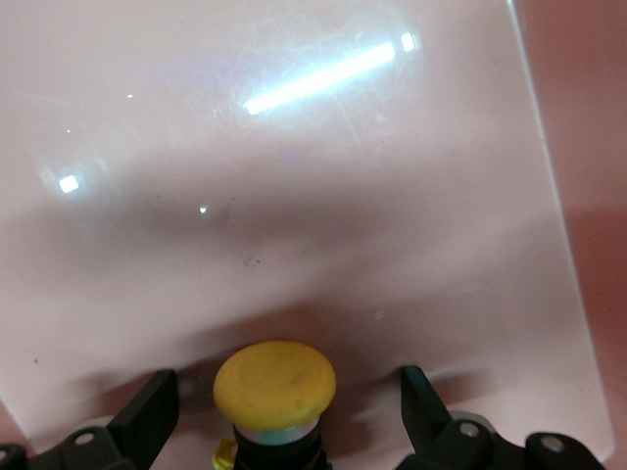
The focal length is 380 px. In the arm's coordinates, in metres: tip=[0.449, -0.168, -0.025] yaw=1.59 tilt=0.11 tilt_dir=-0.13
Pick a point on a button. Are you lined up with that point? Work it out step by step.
Button: pixel (275, 387)
Where the gripper would land: (291, 374)
Gap right in the image: about -0.003 m
Gap up in the image: about 0.018 m (measured in the arm's xy plane; from this camera angle, the point appears below the landing spot)
Image right, in the arm's axes = (cos(yaw), sin(yaw)) = (cos(1.59), sin(1.59)) = (-0.019, 1.000)
Image up, in the arm's axes = (-sin(yaw), cos(yaw)) = (-1.000, -0.019)
Move = gap right * image right + gap up * image up = -0.003 * (-0.019, 1.000) + 0.018 * (-1.000, -0.019) = (-0.018, -0.003) m
New position = tip + move = (0.449, -0.168) + (-0.018, -0.003) = (0.431, -0.171) m
Length of the move = sqrt((-0.018)^2 + (-0.003)^2) = 0.018 m
Lined up (within 0.02 m)? 0.018 < 0.02, so yes
